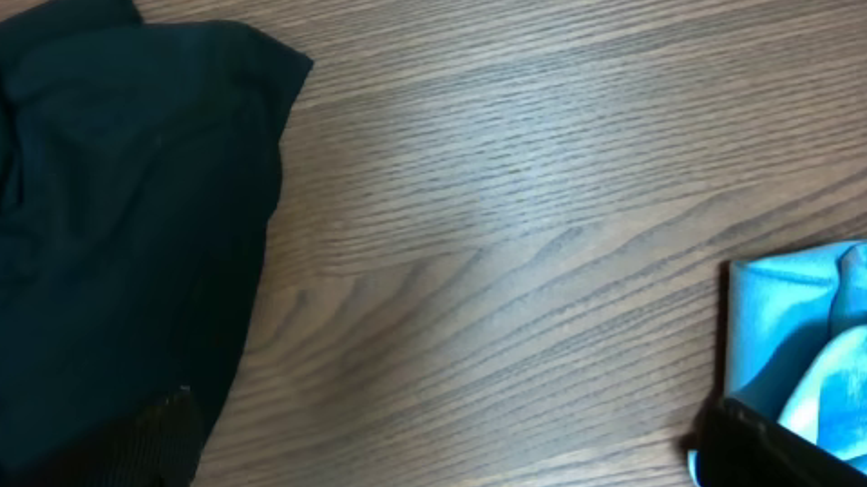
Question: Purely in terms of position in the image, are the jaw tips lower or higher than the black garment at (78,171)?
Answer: lower

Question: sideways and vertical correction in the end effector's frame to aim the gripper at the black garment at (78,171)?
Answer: 17.7 centimetres to the left / 3.3 centimetres down

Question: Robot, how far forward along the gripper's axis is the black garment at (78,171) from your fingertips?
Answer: roughly 18.7 centimetres

